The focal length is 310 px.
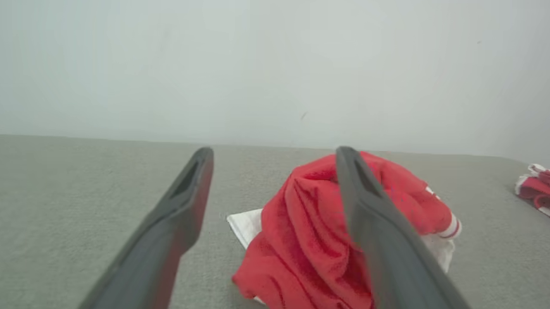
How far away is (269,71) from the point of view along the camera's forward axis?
0.574 metres

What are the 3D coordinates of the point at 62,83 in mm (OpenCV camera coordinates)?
(-368, -125, 511)

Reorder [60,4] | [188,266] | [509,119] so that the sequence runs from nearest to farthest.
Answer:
[188,266] < [60,4] < [509,119]

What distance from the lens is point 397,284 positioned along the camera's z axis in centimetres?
6.5

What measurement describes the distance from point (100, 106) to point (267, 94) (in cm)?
30.8

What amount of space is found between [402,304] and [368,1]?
59.7 cm

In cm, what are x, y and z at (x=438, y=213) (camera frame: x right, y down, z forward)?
(11.5, 4.2, 21.4)

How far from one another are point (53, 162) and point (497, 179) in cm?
63.5

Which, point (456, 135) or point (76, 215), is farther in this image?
point (456, 135)

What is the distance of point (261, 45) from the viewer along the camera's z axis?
1.802 feet

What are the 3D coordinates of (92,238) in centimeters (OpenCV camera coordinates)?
(-15.2, 7.0, 24.9)

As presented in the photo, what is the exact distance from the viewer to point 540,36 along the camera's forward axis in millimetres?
649

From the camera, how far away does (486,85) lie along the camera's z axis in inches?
26.78

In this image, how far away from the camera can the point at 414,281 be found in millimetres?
63

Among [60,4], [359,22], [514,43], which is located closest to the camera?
[60,4]

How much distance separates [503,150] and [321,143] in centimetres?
50.3

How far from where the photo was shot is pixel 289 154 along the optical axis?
1.507 ft

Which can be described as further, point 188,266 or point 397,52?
point 397,52

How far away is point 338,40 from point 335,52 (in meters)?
0.022

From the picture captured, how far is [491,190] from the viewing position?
44.5 cm

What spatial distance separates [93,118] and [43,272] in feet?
1.316

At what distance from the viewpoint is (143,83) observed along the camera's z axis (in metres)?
0.539

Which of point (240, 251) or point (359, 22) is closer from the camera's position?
point (240, 251)
